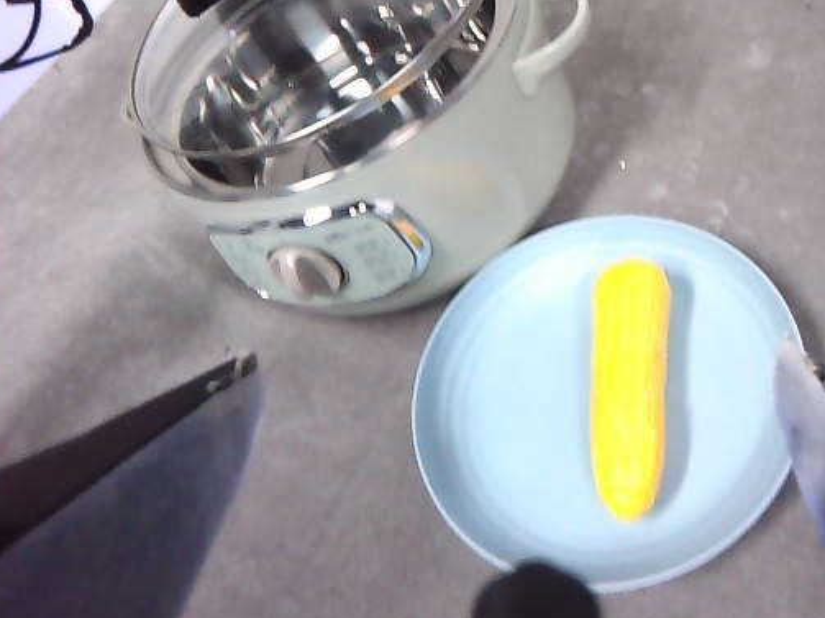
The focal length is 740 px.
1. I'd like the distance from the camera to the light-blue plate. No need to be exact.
Approximately 408 mm.
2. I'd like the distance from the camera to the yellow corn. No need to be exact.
Approximately 376 mm.
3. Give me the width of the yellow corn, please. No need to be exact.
Roughly 33 mm.
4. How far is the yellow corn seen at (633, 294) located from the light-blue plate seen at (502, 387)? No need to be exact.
roughly 93 mm
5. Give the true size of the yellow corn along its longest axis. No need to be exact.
I'd put the yellow corn at 128 mm.
